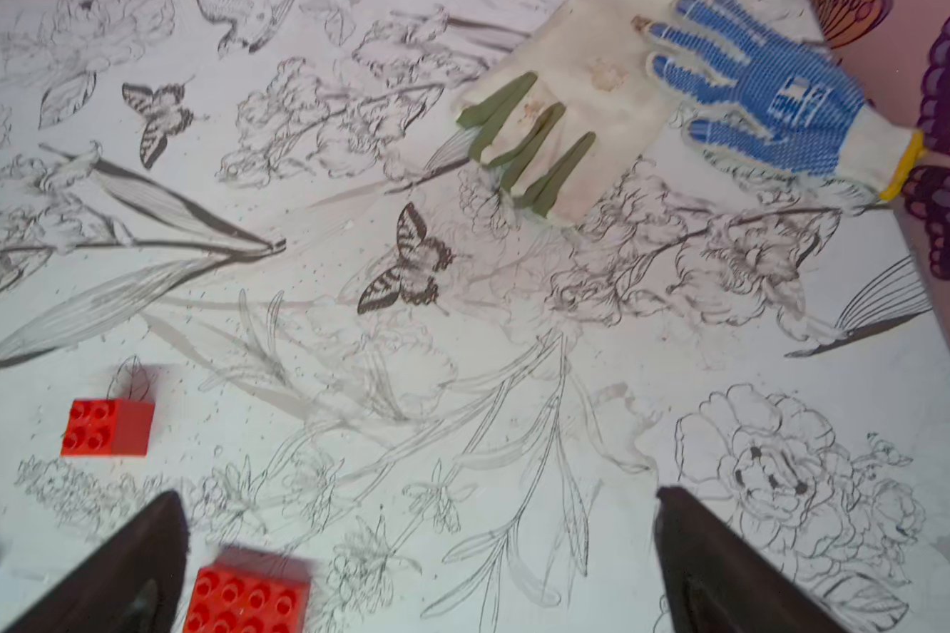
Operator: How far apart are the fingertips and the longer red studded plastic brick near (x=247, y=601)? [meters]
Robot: Approx. 0.249 m
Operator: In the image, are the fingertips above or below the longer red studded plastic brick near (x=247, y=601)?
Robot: Above
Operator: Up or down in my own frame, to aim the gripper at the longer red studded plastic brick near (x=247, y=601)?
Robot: Down
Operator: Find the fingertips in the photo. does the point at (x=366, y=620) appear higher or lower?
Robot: Lower
